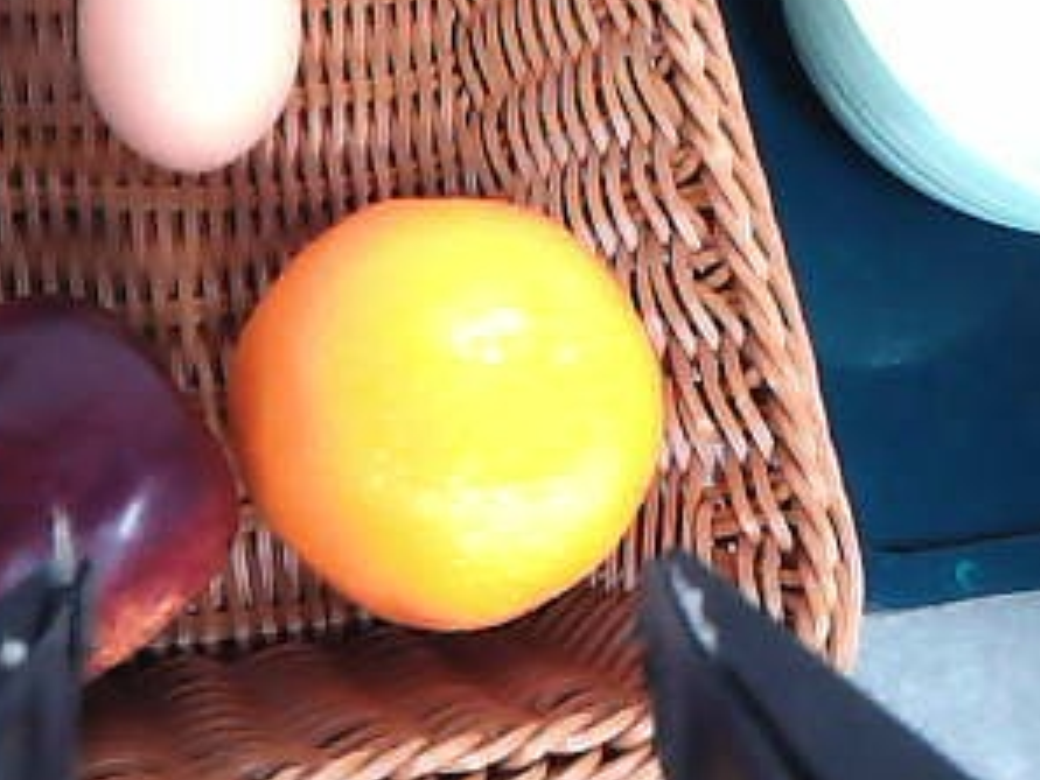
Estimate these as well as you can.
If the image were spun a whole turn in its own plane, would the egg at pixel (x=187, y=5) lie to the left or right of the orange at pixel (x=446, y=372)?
left
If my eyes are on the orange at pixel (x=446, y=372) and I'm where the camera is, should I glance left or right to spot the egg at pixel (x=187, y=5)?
left
